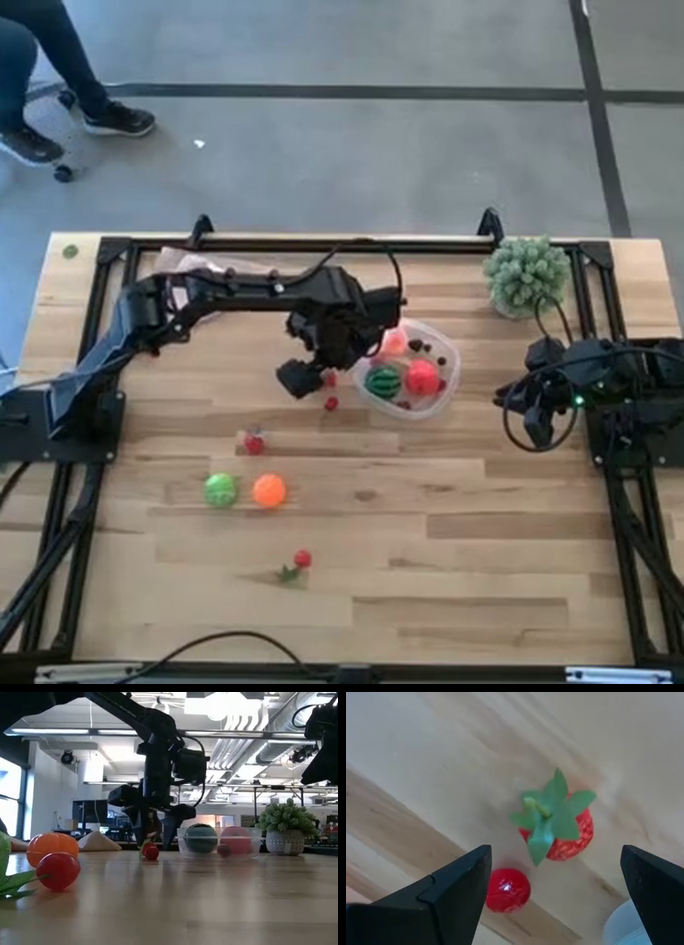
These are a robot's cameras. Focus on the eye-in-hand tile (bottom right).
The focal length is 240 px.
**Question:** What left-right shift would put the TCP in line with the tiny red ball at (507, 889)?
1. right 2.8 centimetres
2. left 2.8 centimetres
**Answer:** 2. left 2.8 centimetres

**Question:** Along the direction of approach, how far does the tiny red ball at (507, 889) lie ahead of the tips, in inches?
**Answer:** 0.4 inches

